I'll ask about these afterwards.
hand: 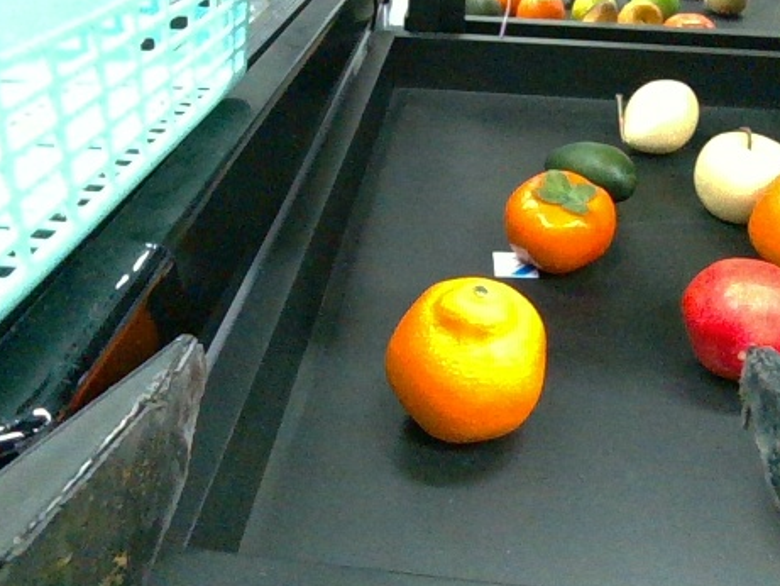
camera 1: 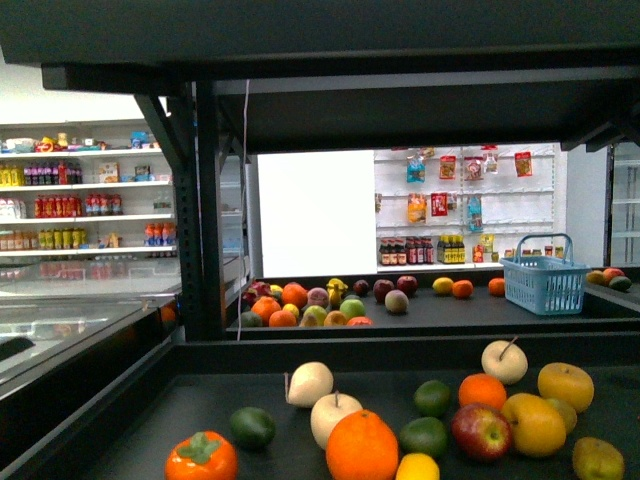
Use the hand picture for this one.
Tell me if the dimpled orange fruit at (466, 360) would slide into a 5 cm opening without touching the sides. No
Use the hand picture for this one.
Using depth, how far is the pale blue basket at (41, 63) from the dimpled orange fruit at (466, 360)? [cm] 25.6
